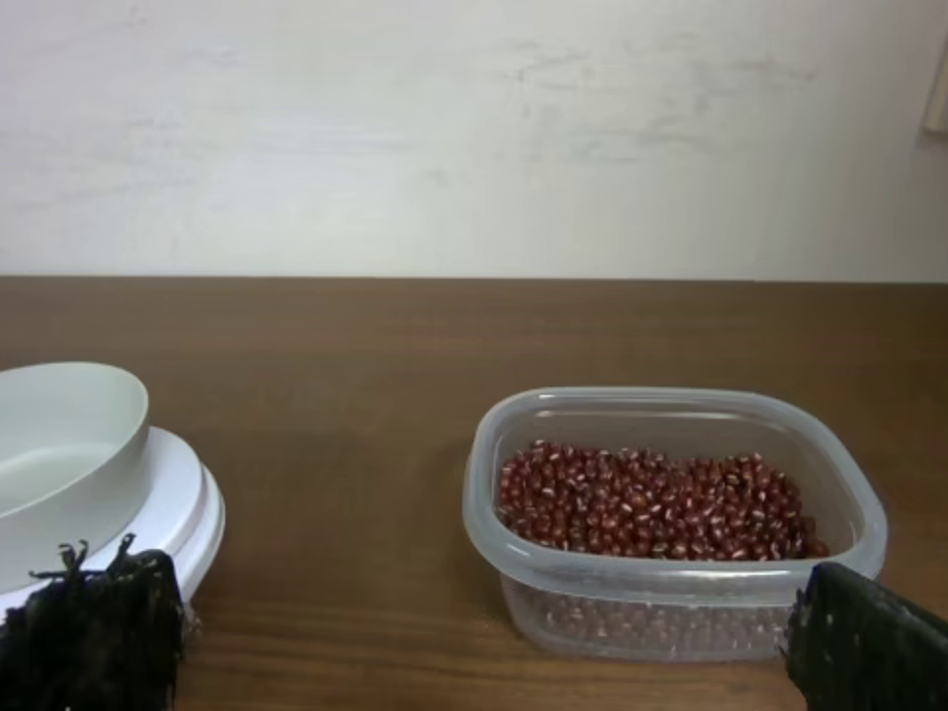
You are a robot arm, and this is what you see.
| lateral correction for the white bowl @ (8, 474) | Left by 0.240 m |
| forward gap from the fingertips along the tool axis to the white bowl @ (8, 474) | 0.185 m |
